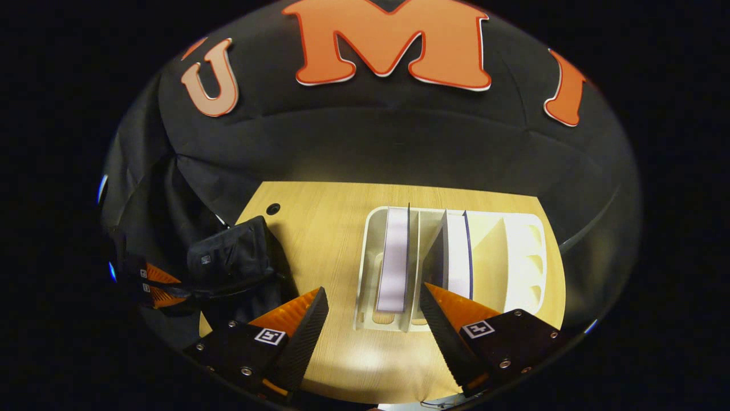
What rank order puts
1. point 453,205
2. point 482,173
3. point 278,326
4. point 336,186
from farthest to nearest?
1. point 336,186
2. point 453,205
3. point 482,173
4. point 278,326

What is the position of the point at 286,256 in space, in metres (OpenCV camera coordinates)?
(-0.224, 0.145, 0.462)

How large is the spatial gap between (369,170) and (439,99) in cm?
32.3

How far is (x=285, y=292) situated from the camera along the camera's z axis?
0.337 meters

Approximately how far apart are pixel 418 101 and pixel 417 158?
195mm

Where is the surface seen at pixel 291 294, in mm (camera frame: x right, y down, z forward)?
(-176, 224, 361)

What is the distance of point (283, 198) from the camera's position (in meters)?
0.611

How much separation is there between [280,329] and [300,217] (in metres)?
0.500

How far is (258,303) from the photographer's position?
0.962 ft

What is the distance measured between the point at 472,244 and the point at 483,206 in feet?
0.733

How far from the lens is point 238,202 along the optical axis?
755 millimetres

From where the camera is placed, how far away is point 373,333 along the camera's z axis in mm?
318

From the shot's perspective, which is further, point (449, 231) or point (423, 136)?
point (423, 136)

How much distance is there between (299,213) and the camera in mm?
559

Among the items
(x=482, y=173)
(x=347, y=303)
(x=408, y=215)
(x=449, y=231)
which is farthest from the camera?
(x=482, y=173)

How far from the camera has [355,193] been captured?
599 mm

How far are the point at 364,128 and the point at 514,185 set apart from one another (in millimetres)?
538

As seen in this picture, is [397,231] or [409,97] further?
[409,97]

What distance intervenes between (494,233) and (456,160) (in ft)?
0.796

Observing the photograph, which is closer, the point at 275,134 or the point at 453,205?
the point at 275,134

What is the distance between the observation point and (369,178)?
0.590m

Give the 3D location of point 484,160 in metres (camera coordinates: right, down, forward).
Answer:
(0.318, -0.153, 0.398)

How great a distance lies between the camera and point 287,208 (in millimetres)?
578
